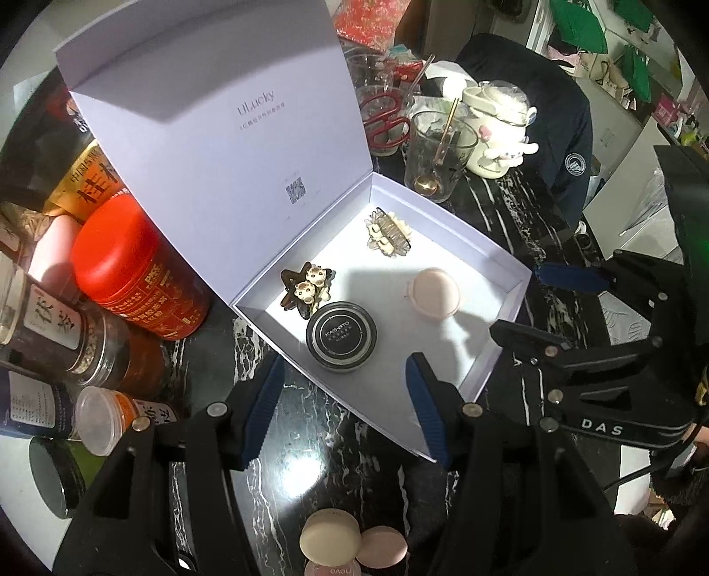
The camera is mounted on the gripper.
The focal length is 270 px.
Q: Between the point at [440, 184] and the point at [425, 480], what's closest to the camera?
A: point at [425, 480]
Q: quick check: the point at [519, 393] or the point at [558, 177] closer to cam?
A: point at [519, 393]
Q: What is the direct line distance between the point at [473, 312] and the point at [266, 237]? Answer in millimeters.
A: 240
Q: Which lies at a shorter distance from the camera: the point at [461, 346] or the point at [266, 237]?
A: point at [266, 237]
